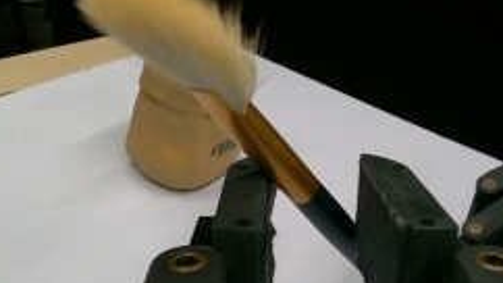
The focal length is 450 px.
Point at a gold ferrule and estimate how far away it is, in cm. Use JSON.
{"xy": [250, 130], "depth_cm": 10.4}
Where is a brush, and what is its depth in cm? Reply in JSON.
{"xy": [146, 9], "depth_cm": 9.0}
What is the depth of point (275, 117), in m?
0.425
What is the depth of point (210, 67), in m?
0.096
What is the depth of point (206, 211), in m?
0.300
